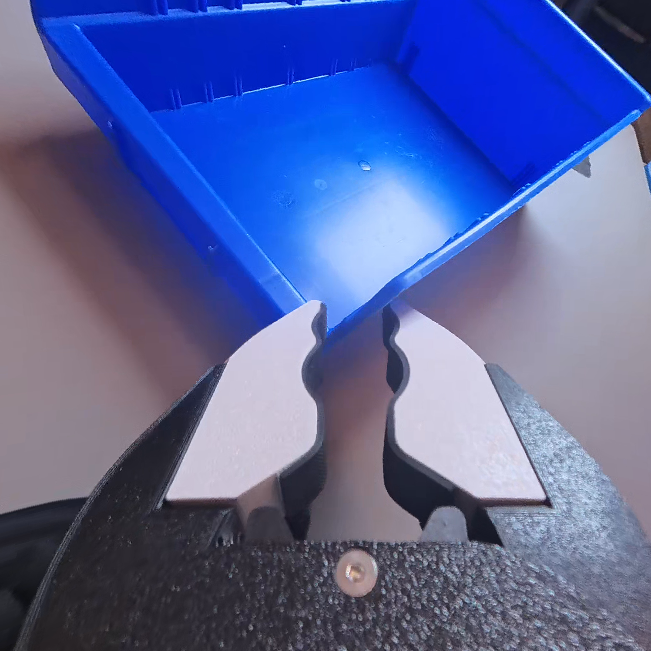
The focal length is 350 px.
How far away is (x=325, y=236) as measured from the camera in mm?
224

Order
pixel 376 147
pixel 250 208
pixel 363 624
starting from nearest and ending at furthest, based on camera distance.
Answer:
pixel 363 624 < pixel 250 208 < pixel 376 147

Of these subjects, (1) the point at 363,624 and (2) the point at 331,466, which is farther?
(2) the point at 331,466

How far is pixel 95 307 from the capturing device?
0.588 feet

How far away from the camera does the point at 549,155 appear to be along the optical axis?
0.896 feet

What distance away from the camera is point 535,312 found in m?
0.26

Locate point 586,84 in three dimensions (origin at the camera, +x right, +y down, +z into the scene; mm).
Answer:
(190, -175, 238)

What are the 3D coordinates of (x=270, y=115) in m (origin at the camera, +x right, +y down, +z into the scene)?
(-0.037, -0.147, 0.250)

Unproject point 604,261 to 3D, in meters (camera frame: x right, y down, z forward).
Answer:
(0.261, -0.060, 0.304)

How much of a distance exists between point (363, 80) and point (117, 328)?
279 millimetres

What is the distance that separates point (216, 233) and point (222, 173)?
0.09 m

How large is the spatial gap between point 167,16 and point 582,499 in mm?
262

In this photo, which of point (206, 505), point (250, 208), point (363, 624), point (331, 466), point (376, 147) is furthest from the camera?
point (376, 147)

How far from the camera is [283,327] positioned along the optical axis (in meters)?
0.11

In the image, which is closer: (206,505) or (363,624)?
(363,624)

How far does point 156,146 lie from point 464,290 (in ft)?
0.66

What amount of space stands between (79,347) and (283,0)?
0.775 feet

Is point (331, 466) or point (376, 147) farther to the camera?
point (376, 147)

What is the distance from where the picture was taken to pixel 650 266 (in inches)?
12.68

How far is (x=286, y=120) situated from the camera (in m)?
0.25

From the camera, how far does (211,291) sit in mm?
197

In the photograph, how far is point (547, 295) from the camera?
266mm

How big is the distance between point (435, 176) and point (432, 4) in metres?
0.14
